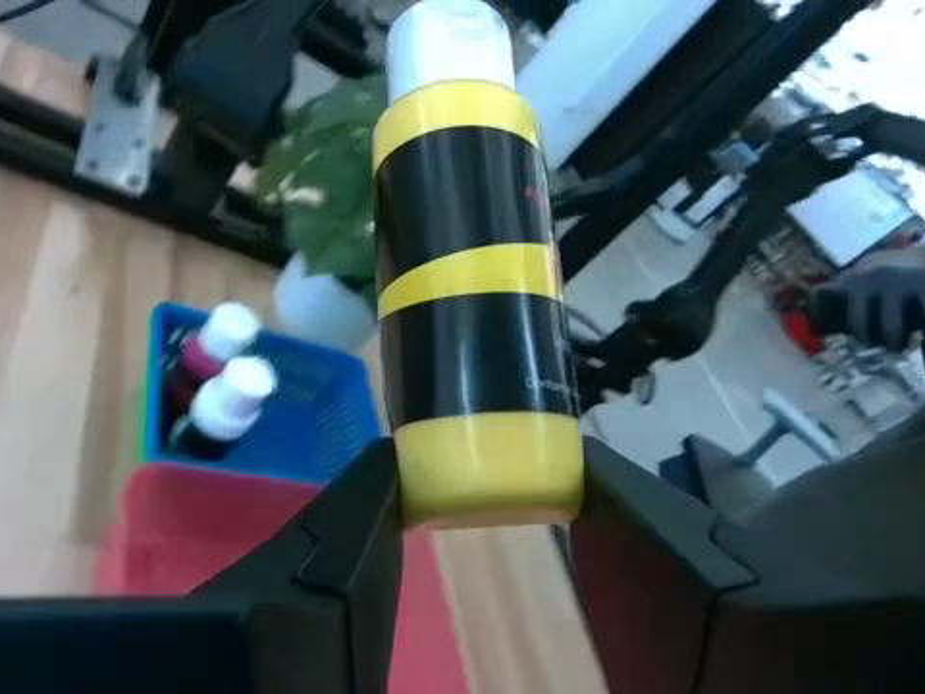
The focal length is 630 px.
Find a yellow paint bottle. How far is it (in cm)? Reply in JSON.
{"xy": [482, 394], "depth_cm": 9.1}
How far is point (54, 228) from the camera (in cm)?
44.4
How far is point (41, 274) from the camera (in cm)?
41.4
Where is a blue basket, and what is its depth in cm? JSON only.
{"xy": [315, 430], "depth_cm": 47.2}
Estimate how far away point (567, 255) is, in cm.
66.4
